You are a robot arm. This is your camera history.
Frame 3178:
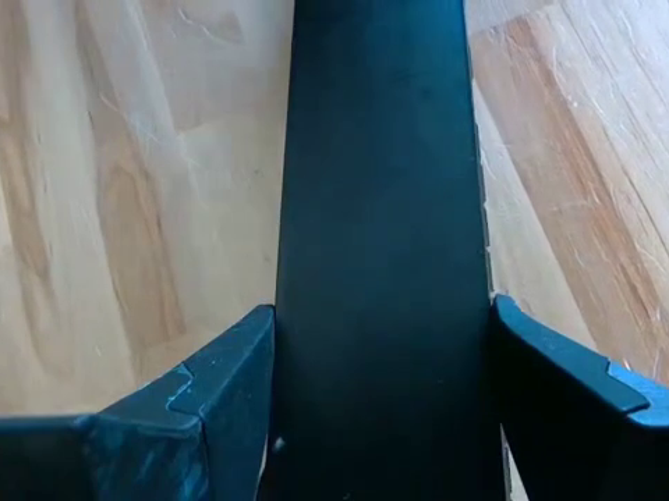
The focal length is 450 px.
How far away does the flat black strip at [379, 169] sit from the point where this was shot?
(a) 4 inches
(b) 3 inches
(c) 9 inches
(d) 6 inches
(a) 4 inches

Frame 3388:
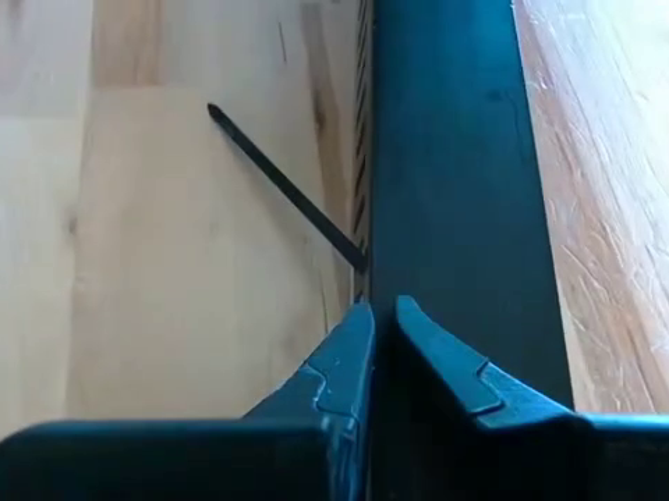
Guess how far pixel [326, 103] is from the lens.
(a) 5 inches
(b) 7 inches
(b) 7 inches

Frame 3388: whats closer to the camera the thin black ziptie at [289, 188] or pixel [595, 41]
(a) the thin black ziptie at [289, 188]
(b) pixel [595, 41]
(a) the thin black ziptie at [289, 188]

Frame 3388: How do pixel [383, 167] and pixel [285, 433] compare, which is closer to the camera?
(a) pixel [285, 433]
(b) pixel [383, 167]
(a) pixel [285, 433]

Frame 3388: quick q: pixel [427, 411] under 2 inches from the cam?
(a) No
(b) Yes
(a) No

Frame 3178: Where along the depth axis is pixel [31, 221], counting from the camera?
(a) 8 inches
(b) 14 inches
(a) 8 inches

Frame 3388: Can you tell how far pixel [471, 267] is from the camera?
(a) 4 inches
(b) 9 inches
(a) 4 inches

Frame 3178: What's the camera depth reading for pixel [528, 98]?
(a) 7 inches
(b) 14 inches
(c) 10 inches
(a) 7 inches

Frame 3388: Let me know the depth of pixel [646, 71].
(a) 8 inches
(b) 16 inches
(a) 8 inches

